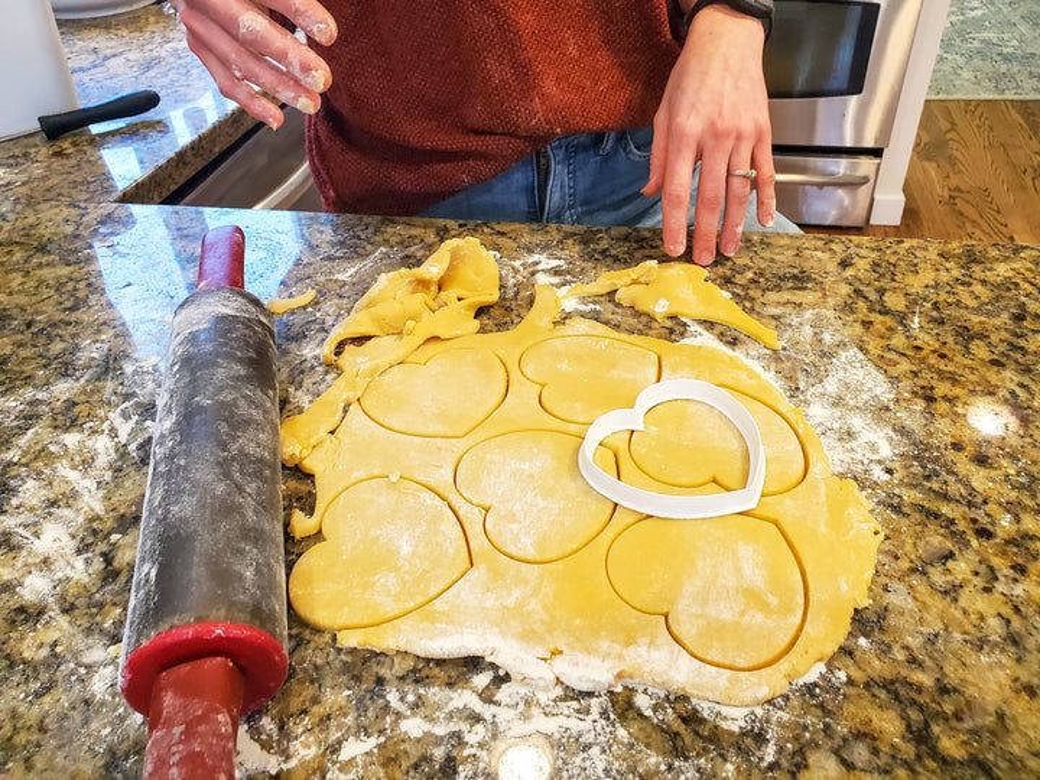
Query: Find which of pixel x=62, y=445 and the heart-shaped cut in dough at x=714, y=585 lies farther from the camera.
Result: Pixel x=62, y=445.
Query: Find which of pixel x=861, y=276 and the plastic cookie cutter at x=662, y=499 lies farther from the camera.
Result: Pixel x=861, y=276.
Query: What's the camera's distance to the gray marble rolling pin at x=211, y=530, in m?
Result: 0.496 m.
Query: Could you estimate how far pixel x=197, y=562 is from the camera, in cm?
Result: 48.0 cm.
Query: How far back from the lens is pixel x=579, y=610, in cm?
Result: 51.7 cm.
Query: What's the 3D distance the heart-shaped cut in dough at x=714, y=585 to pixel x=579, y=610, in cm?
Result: 6.8 cm.
